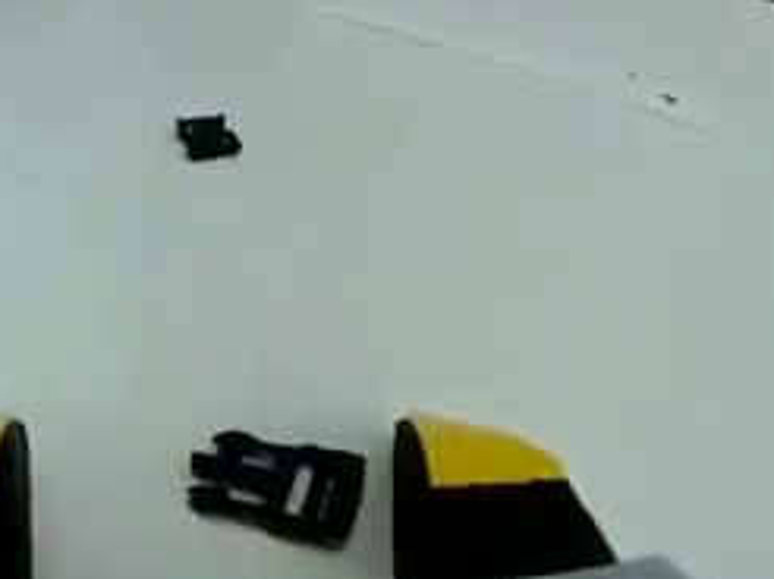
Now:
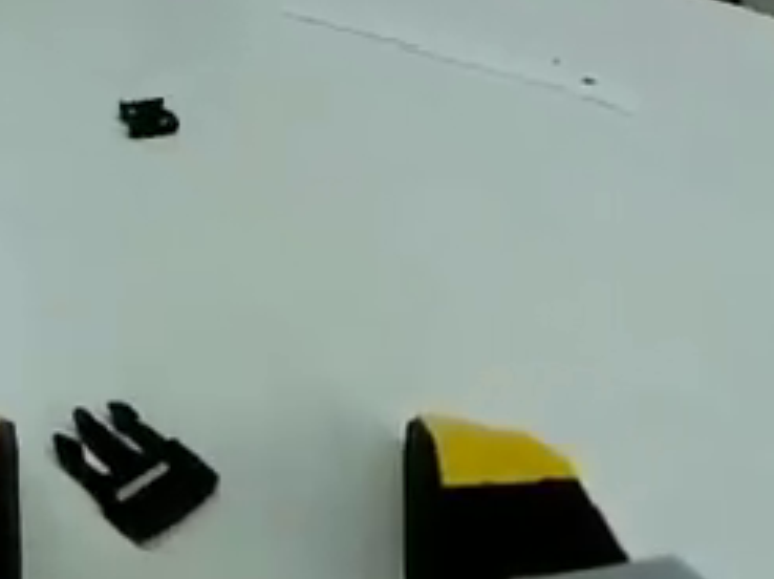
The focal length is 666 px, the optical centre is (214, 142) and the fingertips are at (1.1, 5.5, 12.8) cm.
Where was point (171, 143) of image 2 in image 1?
[228, 162]
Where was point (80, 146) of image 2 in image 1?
[127, 161]
